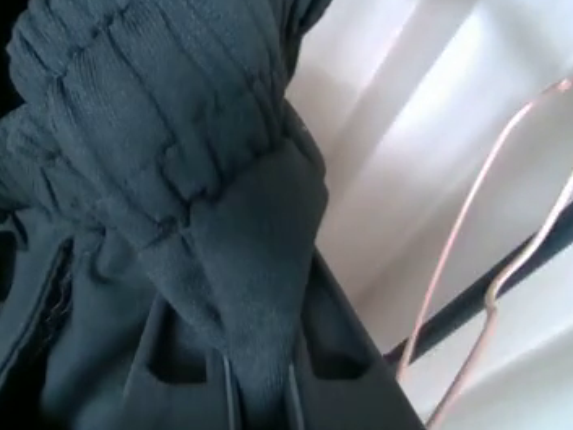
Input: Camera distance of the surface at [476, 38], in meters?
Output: 0.622 m or so.
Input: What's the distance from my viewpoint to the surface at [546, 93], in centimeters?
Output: Looks like 60.2 cm.
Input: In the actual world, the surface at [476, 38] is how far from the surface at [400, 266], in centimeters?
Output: Roughly 31.7 cm.
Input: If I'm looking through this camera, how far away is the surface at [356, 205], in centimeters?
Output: I'd estimate 78.5 cm.
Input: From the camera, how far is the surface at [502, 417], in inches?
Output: 29.4 in from the camera.
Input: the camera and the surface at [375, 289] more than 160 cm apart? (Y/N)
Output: N.
